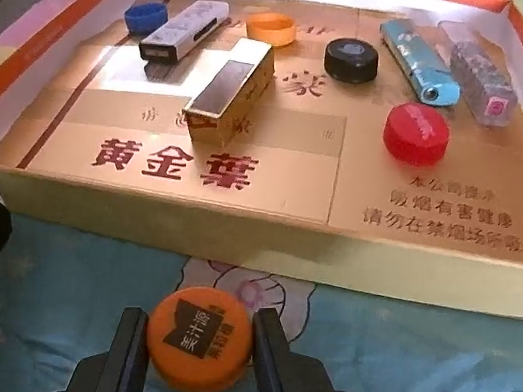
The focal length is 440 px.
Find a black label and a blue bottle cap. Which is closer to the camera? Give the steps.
Black label: at (197, 324), depth ≈ 11.5 cm
Blue bottle cap: at (143, 17), depth ≈ 26.8 cm
Comparison: 11.5 < 26.8
Closer to the camera: black label
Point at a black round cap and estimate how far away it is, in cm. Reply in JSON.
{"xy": [350, 58], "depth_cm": 20.7}
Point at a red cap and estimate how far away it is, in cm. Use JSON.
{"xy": [416, 135], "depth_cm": 16.7}
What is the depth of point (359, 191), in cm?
16.8
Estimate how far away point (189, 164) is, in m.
0.190
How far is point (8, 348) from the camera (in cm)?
14.4
